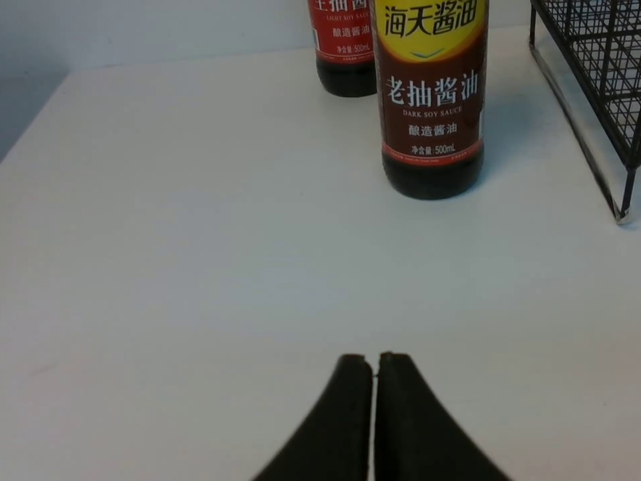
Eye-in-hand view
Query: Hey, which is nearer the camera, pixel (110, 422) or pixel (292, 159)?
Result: pixel (110, 422)
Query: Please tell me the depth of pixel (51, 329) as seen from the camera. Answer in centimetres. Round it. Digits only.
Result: 34
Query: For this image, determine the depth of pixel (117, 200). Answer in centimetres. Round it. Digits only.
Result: 43
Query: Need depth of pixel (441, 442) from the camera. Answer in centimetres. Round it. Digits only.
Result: 8
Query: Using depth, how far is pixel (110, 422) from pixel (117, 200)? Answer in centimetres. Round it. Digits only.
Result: 18
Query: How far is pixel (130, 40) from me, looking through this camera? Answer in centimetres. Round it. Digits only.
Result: 57
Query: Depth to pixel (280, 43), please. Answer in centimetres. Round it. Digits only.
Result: 57
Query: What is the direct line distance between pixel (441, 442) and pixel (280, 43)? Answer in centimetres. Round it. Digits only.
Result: 53
